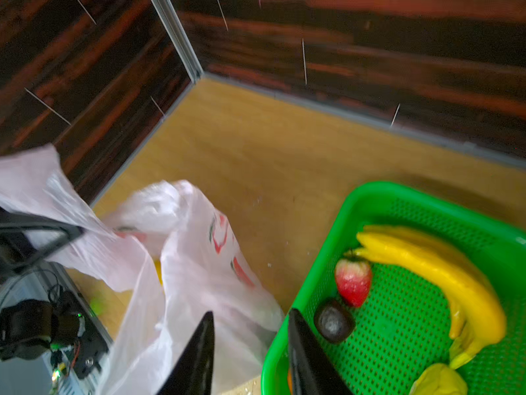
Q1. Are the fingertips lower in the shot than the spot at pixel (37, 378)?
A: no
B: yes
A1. A: no

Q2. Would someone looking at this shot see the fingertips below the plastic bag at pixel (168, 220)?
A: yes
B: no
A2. A: yes

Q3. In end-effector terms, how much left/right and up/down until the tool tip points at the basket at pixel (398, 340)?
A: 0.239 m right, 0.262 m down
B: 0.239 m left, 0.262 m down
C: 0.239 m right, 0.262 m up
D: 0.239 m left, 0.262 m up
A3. A: 0.239 m right, 0.262 m down

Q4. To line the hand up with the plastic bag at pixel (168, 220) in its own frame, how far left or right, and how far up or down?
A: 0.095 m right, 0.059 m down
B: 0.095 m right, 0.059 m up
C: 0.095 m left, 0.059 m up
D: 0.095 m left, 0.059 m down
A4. D: 0.095 m left, 0.059 m down

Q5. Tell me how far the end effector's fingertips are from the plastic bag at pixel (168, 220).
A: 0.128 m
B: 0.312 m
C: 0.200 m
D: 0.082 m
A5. C: 0.200 m

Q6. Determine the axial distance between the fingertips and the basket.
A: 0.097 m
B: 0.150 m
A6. B: 0.150 m

